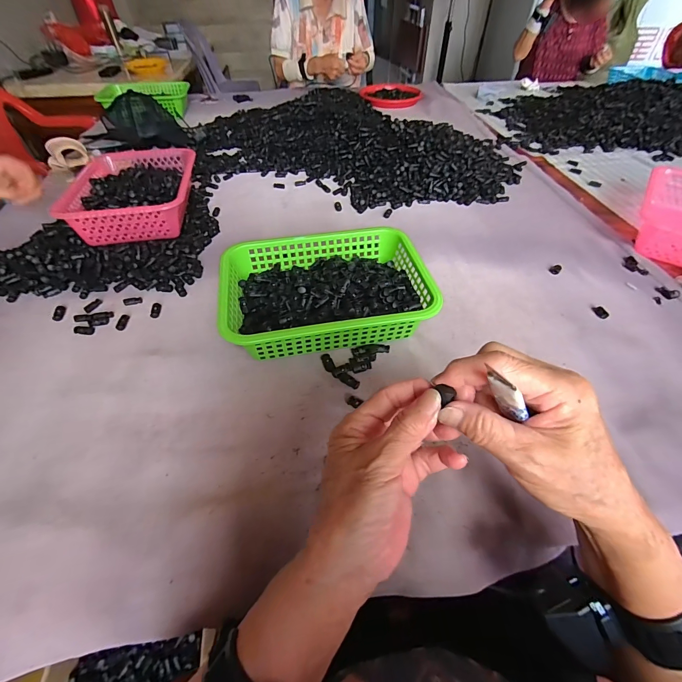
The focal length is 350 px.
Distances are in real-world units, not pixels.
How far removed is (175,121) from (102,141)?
0.23 m

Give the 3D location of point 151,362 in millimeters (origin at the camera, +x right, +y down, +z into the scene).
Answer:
(-273, 31, 502)

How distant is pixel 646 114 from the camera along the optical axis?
3.874 feet

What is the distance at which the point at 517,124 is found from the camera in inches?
51.43

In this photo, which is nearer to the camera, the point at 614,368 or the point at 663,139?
the point at 614,368

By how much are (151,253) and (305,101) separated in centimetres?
81.9

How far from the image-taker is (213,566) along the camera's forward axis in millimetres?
332

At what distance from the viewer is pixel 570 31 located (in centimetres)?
191.3

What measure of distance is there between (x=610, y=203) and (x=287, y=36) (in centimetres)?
149.5

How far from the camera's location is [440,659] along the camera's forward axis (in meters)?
0.31

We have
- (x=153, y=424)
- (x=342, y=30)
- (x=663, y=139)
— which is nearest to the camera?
(x=153, y=424)

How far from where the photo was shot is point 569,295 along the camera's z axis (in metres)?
0.60

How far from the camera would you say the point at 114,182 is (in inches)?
28.90

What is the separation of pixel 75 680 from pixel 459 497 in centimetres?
71.1

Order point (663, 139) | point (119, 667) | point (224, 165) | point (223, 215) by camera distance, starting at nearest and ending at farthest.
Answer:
point (119, 667), point (223, 215), point (224, 165), point (663, 139)

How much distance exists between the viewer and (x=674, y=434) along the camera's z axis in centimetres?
41.8

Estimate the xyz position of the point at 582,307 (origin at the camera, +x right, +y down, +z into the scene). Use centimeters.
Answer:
(40.0, -5.6, 57.8)

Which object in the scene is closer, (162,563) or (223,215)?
(162,563)

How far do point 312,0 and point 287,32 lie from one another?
6.17 inches

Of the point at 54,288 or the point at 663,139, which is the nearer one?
the point at 54,288

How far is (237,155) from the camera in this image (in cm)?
108.2

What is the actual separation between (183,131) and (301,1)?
0.93 meters

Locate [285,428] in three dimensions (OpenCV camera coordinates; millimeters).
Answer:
(-69, 109, 436)
